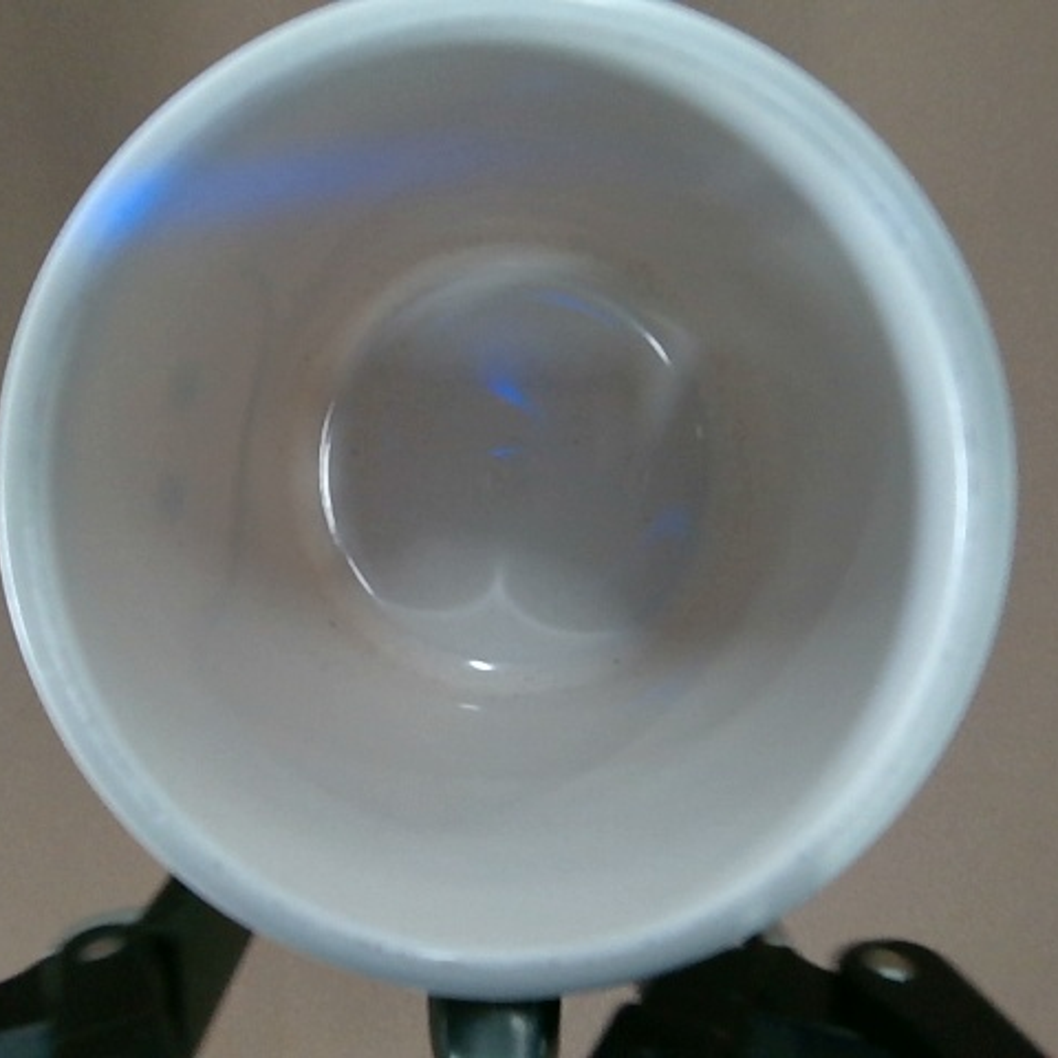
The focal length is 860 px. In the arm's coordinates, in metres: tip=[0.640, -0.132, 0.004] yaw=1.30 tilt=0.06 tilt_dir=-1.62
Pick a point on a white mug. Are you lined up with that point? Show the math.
White mug: pixel (510, 463)
Going straight down, the gripper lands at: (441, 821)
Gap right in the picture ≈ 0.014 m
Gap up in the picture ≈ 0.072 m
Picture right, in the arm's axes = (cos(yaw), sin(yaw)) = (cos(1.30), sin(1.30)) = (0.267, 0.964)
Picture up, in the arm's axes = (-sin(yaw), cos(yaw)) = (-0.964, 0.267)
Move = gap right * picture right + gap up * picture up = 0.014 * (0.267, 0.964) + 0.072 * (-0.964, 0.267) = (-0.066, 0.033) m
Goal = tip + move = (0.640, -0.132) + (-0.066, 0.033) = (0.574, -0.099) m
Distance to move = sqrt((-0.066)^2 + 0.033^2) = 0.074 m
Lined up (within 0.02 m)? 0.074 >= 0.02, so no
